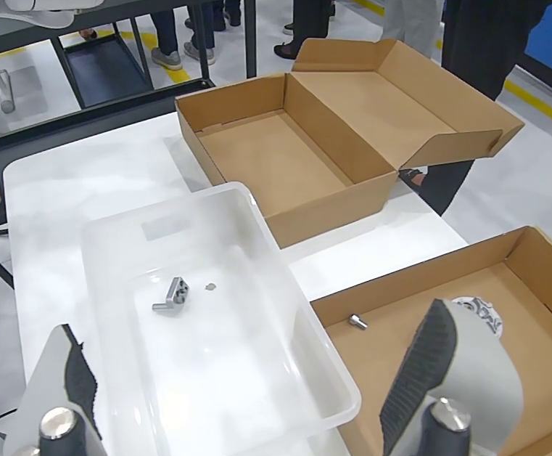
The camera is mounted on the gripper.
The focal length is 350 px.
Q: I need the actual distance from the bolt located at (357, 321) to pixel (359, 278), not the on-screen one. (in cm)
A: 7.1 cm.
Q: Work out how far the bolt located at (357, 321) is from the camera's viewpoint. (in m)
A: 0.412 m.
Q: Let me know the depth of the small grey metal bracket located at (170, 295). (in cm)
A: 41.7 cm.
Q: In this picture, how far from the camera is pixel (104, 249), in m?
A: 0.416 m.
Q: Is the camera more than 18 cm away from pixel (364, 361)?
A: Yep.
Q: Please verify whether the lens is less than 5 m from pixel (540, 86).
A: Yep.
